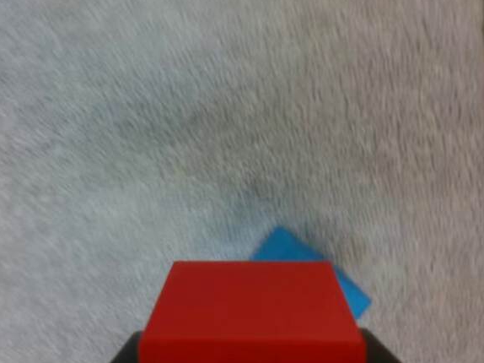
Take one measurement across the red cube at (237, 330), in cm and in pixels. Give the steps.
Actual span ≈ 3.7 cm
Edge pixels: (144, 330), (358, 330)
Apparent span = 358 − 144 = 214 px
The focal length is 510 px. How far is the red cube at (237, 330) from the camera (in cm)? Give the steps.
Distance = focal length × actual span ÷ apparent span = 510 × 3.7 ÷ 214 = 8.8 cm
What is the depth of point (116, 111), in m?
0.213
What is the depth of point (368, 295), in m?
0.235
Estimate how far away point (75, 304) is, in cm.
23.3
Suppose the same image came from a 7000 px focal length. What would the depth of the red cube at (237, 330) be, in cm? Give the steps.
Distance = focal length × actual span ÷ apparent span = 7000 × 3.7 ÷ 214 = 121.0 cm
